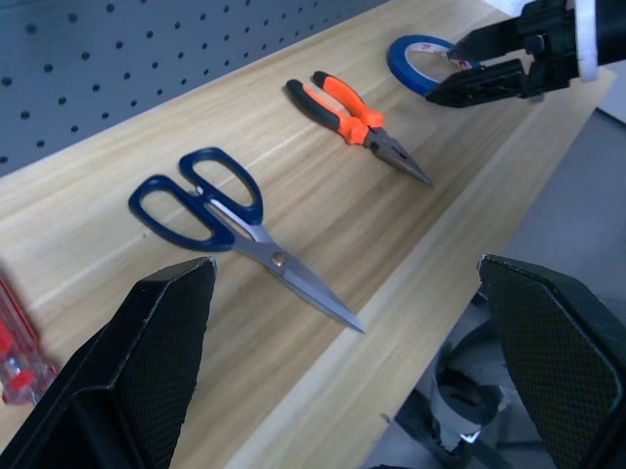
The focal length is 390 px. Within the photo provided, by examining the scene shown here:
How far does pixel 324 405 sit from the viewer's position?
20.8 cm

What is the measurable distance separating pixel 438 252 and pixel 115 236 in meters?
0.222

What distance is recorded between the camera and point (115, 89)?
0.289m

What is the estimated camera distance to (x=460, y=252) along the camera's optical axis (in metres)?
0.286

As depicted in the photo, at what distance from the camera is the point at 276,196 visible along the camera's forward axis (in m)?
0.286

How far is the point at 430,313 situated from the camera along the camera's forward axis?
0.830 ft

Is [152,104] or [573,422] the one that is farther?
[152,104]

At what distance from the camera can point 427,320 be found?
249 mm

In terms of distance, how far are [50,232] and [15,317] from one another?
0.061 meters

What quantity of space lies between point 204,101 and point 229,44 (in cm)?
5.9

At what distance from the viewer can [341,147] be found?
12.93 inches

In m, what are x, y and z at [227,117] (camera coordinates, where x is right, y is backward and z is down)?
(-0.071, -0.327, -0.100)

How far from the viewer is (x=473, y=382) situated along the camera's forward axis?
51.3 centimetres

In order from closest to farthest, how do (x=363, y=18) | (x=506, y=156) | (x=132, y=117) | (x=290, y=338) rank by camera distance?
(x=290, y=338), (x=132, y=117), (x=506, y=156), (x=363, y=18)

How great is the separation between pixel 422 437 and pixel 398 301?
0.680 metres

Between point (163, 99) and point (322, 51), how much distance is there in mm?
177

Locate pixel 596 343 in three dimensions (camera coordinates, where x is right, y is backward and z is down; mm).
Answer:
(46, -61, 17)

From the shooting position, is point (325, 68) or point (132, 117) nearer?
point (132, 117)

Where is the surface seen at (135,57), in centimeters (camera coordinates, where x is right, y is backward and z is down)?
(-13.2, -28.6, -13.3)

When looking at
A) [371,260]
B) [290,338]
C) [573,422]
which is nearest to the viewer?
[573,422]

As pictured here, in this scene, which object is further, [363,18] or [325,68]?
[363,18]

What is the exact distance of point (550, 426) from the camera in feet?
0.232

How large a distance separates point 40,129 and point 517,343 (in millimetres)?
306
